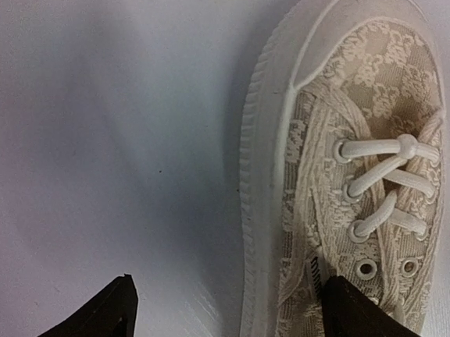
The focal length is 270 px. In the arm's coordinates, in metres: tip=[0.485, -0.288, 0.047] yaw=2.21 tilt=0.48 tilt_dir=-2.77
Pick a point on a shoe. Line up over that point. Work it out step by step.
Shoe: pixel (342, 164)
Spot straight below the gripper: (222, 256)
Error right in the image ≈ 0.036 m
Error up in the image ≈ 0.049 m
Image right, in the arm's axes = (cos(yaw), sin(yaw)) = (cos(2.21), sin(2.21)) = (-0.597, 0.803)
Image up, in the arm's axes = (-sin(yaw), cos(yaw)) = (-0.803, -0.597)
Move = error right × image right + error up × image up = 0.036 × (-0.597, 0.803) + 0.049 × (-0.803, -0.597) = (-0.061, 0.000) m
Goal = tip + move = (0.485, -0.288) + (-0.061, 0.000) = (0.424, -0.288) m
Length of the move = √((-0.061)² + 0.000²) = 0.061 m
Lined up already (within 0.02 m)? 0.061 ≥ 0.02, so no
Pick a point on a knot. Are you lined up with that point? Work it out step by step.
Knot: pixel (408, 142)
Spot straight below the gripper: (222, 256)
Error right in the image ≈ 0.063 m
Error up in the image ≈ 0.056 m
Image right, in the arm's axes = (cos(yaw), sin(yaw)) = (cos(2.21), sin(2.21)) = (-0.597, 0.803)
Image up, in the arm's axes = (-sin(yaw), cos(yaw)) = (-0.803, -0.597)
Move = error right × image right + error up × image up = 0.063 × (-0.597, 0.803) + 0.056 × (-0.803, -0.597) = (-0.083, 0.017) m
Goal = tip + move = (0.485, -0.288) + (-0.083, 0.017) = (0.402, -0.271) m
Length of the move = √((-0.083)² + 0.017²) = 0.085 m
Lined up (within 0.02 m)? 0.085 ≥ 0.02, so no
